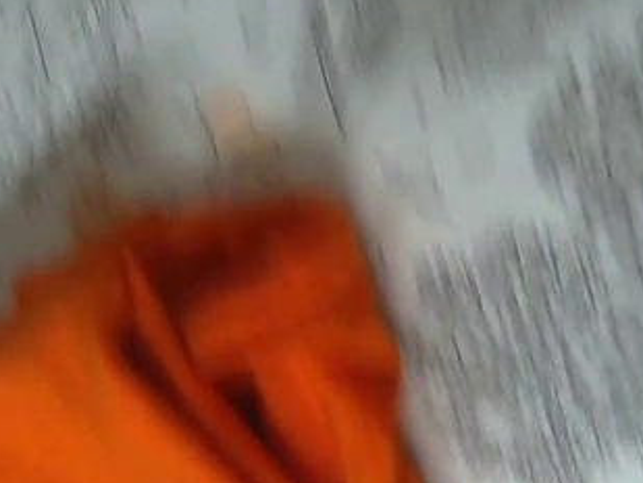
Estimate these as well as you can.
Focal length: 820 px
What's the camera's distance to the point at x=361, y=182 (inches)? 5.8 in.
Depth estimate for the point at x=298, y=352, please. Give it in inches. 5.9 in.
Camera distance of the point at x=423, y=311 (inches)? 6.0 in.
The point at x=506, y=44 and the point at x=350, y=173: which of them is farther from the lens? The point at x=350, y=173.
